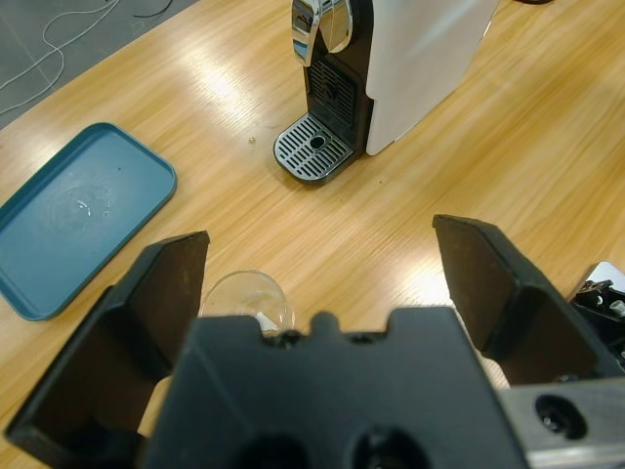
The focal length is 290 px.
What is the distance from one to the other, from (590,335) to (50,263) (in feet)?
1.55

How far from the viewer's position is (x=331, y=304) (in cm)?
32.2

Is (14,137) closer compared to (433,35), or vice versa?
(433,35)

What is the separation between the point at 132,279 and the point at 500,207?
1.273ft

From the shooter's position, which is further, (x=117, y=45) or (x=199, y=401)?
(x=117, y=45)

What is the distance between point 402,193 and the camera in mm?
360

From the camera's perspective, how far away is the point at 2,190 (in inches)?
14.78

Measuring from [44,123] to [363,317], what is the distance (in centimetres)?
52.1

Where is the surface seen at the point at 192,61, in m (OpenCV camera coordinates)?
(-0.190, -0.290, 0.435)

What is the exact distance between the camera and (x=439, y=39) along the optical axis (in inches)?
10.77

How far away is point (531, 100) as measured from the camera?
0.40m

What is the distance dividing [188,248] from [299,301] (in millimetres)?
228

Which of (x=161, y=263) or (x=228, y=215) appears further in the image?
(x=228, y=215)

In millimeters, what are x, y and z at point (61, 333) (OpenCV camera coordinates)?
(-288, 90, 319)

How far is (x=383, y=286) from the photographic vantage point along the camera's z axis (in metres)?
0.33

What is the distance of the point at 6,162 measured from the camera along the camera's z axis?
1.274 ft

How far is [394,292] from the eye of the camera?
0.32 metres
